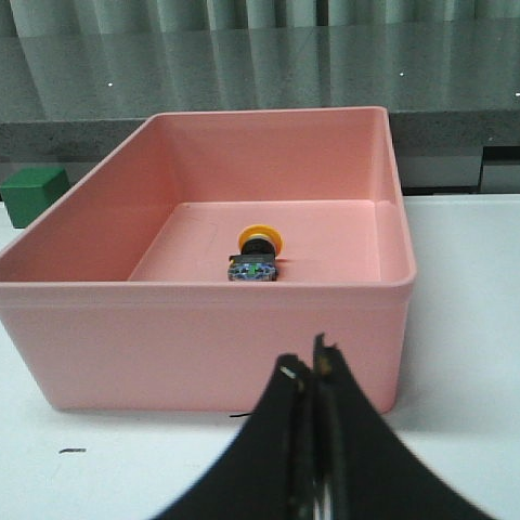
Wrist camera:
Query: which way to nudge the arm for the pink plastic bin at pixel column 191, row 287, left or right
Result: left
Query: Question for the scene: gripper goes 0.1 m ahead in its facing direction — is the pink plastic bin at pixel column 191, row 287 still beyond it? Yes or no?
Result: Yes.
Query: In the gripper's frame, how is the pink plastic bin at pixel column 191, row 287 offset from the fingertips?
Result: Left by 0.061 m, down by 0.046 m and forward by 0.154 m.
